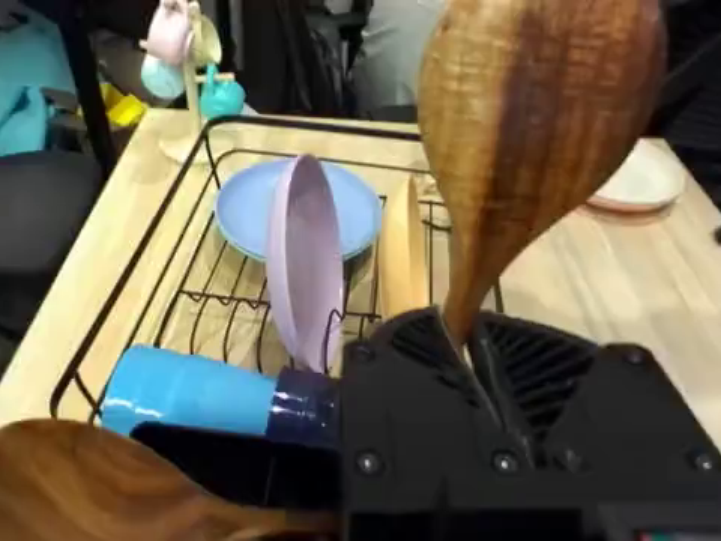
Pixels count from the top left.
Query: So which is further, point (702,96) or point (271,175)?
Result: point (702,96)
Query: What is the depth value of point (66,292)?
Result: about 51.6 centimeters
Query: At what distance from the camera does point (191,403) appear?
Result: about 34.3 centimeters
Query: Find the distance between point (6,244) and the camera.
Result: about 112.9 centimeters
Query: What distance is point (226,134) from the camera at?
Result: about 73.7 centimeters
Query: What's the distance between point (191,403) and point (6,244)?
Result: about 102.9 centimeters
